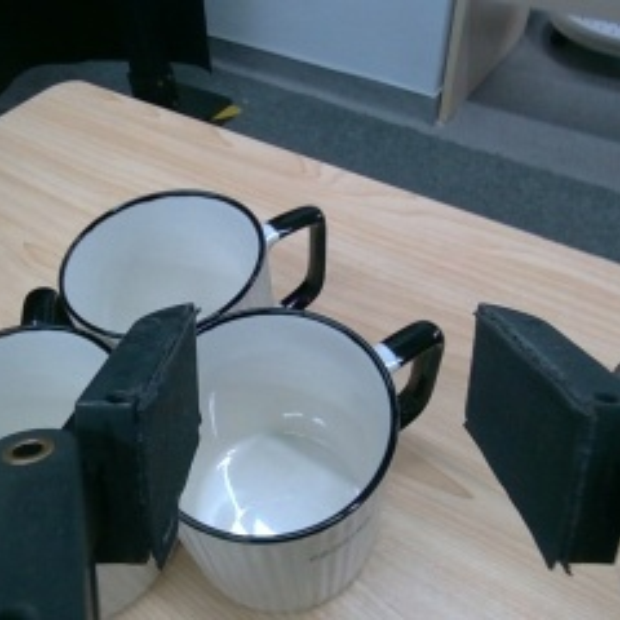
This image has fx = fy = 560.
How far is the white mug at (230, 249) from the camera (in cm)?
26.0
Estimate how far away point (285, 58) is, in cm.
161.9
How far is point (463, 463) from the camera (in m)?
0.269
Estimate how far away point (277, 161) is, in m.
0.435
